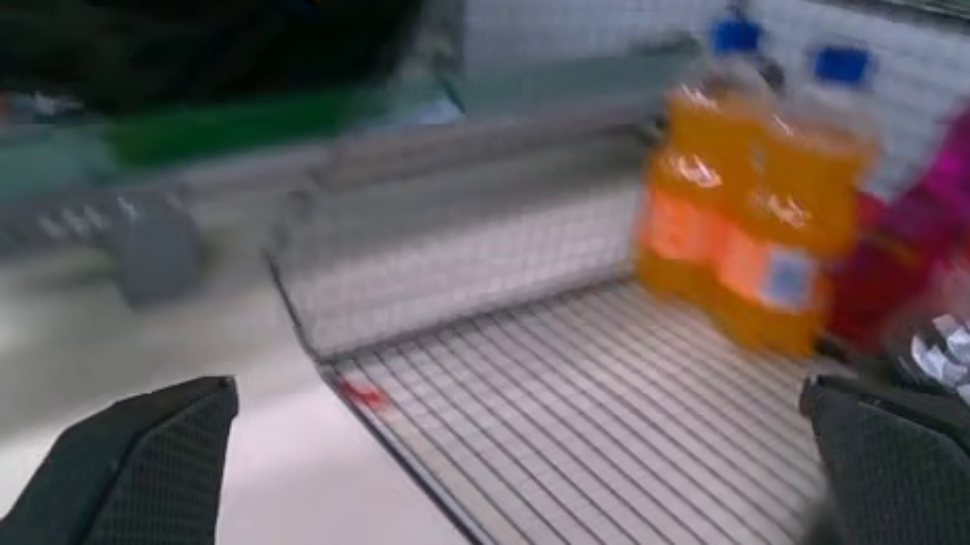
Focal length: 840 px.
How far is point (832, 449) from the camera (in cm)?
9.4
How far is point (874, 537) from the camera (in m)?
0.086
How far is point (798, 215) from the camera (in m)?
0.411
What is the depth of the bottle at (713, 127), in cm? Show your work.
Physical size ≈ 15.4 cm
Endpoints: (660, 295), (748, 22)
Size in the image = √((748 - 660)² + (295 - 22)²) = 287 px
Distance = focal length × physical size / size in the image = 840 × 15.4 / 287 = 45.1 cm
